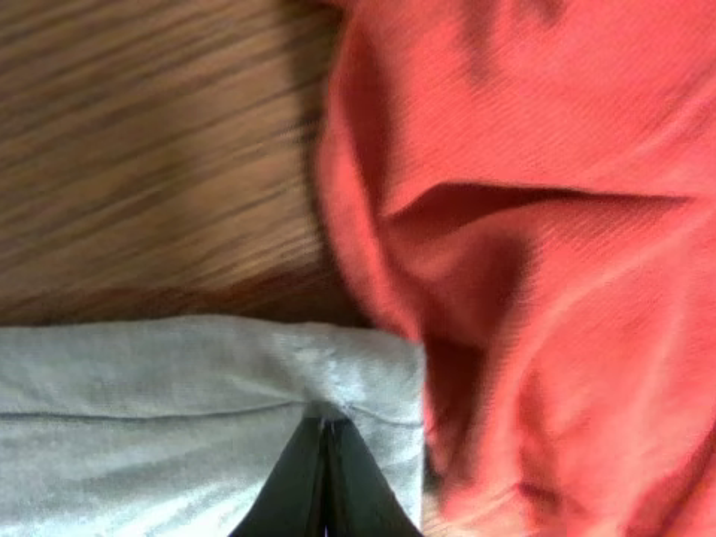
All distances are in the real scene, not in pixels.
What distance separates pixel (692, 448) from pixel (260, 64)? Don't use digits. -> Ten centimetres
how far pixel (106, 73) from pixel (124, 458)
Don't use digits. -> Seven centimetres
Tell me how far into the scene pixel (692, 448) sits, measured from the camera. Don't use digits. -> Nine centimetres
